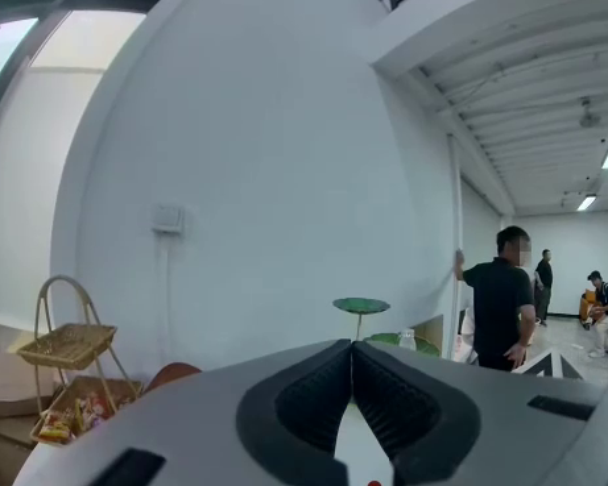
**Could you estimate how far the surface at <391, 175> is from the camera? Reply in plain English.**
The camera is separated from the surface at <391, 175> by 1.014 m.

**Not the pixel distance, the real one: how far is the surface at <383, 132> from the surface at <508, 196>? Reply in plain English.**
The Euclidean distance from the surface at <383, 132> to the surface at <508, 196> measures 3.921 m.

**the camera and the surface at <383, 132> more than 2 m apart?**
no

